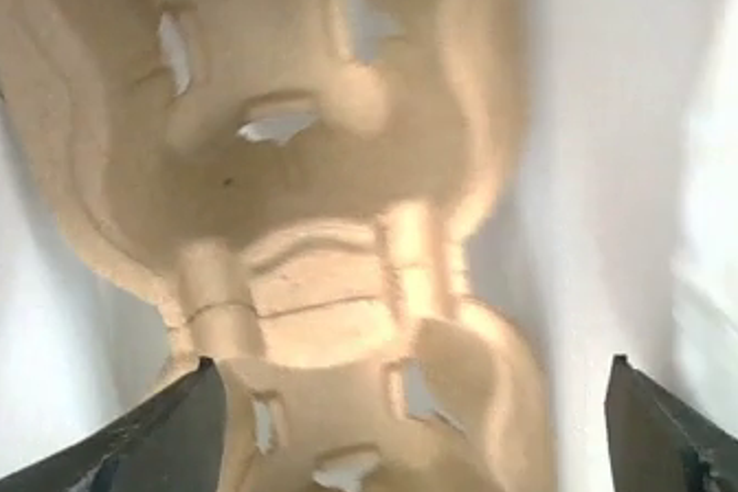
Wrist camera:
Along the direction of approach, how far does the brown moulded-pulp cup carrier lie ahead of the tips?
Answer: 7.1 centimeters.
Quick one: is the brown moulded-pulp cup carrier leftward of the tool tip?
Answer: Yes.
